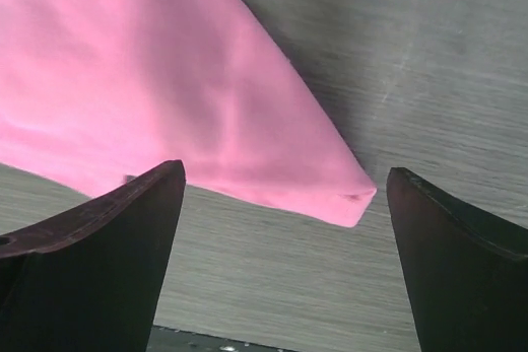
the pink cloth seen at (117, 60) offset from fingertips along pointing direction: 4.2 centimeters
lateral move to align with the pink cloth: 6.8 centimeters to the left
